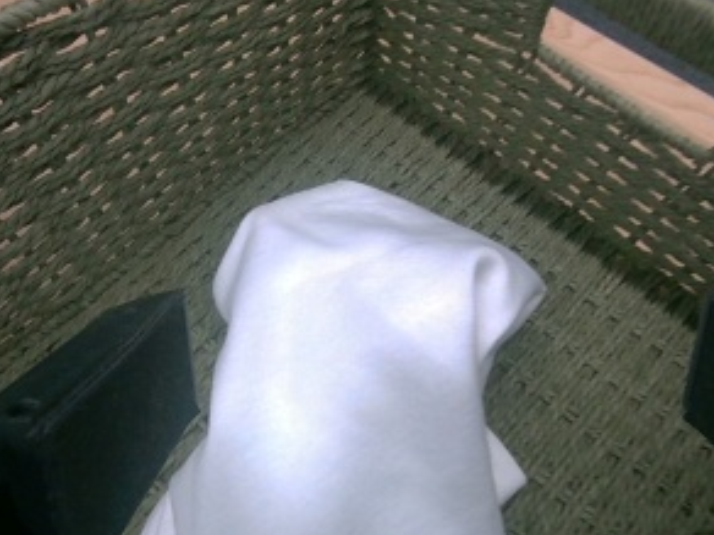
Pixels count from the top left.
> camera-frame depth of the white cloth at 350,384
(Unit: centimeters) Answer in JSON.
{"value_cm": 14.2}
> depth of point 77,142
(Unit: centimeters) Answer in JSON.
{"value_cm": 18.7}
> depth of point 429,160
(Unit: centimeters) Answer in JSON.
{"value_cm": 26.8}
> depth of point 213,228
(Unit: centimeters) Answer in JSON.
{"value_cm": 25.2}
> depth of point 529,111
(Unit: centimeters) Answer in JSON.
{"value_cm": 23.1}
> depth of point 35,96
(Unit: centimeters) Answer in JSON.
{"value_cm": 16.5}
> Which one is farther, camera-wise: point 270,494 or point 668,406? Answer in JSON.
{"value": "point 668,406"}
